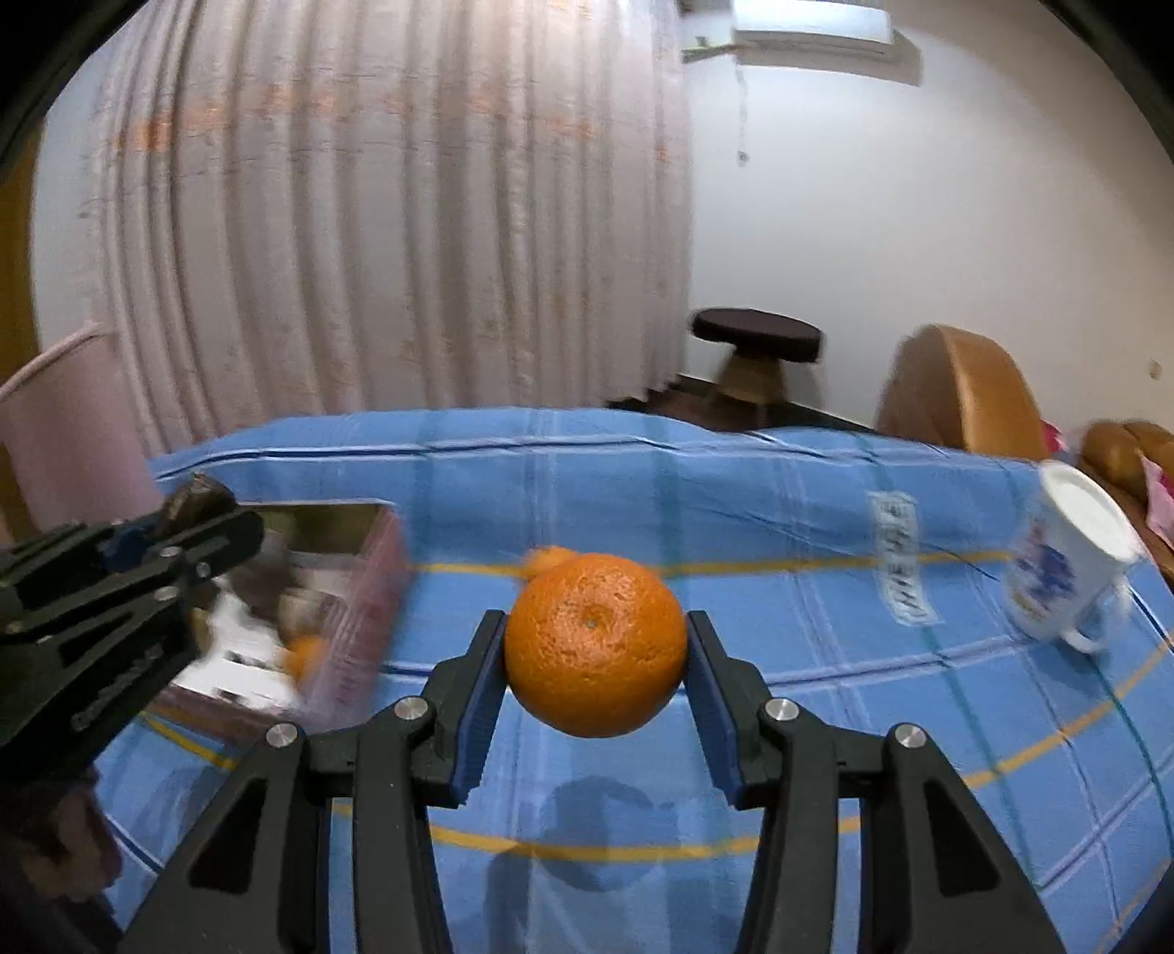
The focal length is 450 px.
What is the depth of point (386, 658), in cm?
20.9
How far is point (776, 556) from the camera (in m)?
0.26
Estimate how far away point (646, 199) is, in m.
1.66
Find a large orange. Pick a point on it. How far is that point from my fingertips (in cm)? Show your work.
Where the fingertips would meet: at (595, 629), depth ~ 12.9 cm
Large orange: at (596, 643), depth ~ 9.5 cm
Ahead = object depth - fingertip depth = 9.5 - 12.9 = -3.4 cm
Right of the fingertips ~ 0.0 cm
Down from the fingertips ~ -0.7 cm
Total distance = sqrt(ahead**2 + right**2 + down**2) = sqrt((-3.4)**2 + 0.0**2 + (-0.7)**2) = 3.5 cm
